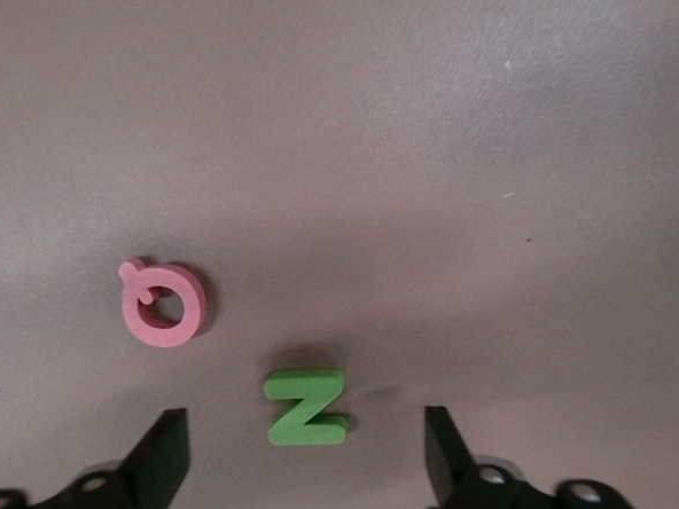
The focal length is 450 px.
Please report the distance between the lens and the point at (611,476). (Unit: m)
about 0.181 m
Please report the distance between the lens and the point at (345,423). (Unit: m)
about 0.178 m
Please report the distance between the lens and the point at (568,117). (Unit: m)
about 0.158 m
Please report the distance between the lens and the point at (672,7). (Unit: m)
about 0.150 m
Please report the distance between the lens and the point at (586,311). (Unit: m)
about 0.169 m
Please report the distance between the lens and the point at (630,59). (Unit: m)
about 0.153 m
